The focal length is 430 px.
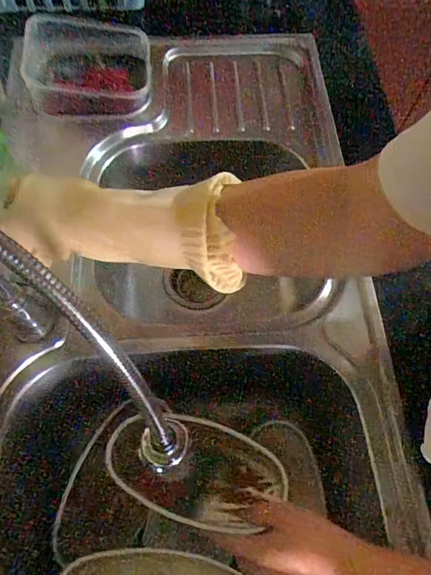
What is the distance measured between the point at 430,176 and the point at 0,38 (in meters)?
0.761

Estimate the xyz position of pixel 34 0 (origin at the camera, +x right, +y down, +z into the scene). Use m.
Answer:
(-0.293, -0.464, 0.696)

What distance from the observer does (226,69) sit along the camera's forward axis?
703mm

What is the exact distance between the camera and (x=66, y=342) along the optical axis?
49.3 centimetres

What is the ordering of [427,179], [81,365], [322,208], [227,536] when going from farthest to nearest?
[81,365], [227,536], [322,208], [427,179]

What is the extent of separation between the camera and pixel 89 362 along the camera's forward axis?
0.506 meters

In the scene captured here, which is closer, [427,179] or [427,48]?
[427,179]

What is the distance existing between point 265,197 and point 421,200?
11.5 centimetres

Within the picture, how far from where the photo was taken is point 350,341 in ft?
1.627

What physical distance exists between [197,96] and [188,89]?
0.018m

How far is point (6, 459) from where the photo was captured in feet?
1.539

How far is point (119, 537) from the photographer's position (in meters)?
0.487

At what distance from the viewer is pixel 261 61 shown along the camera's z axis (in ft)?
2.301

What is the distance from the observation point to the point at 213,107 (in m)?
0.714

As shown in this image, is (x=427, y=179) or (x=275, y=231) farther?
(x=275, y=231)

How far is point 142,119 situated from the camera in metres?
0.637

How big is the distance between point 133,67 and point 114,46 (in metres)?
0.039

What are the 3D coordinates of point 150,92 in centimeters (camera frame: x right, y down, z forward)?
(-9.5, -28.4, 62.7)

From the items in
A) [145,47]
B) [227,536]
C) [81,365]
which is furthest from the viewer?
[145,47]

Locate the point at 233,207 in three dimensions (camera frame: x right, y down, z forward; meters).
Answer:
(0.014, -0.064, 0.347)

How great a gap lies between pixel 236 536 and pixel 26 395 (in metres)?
0.273

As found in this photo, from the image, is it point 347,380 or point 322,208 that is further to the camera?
point 347,380

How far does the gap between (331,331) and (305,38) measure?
1.629 feet
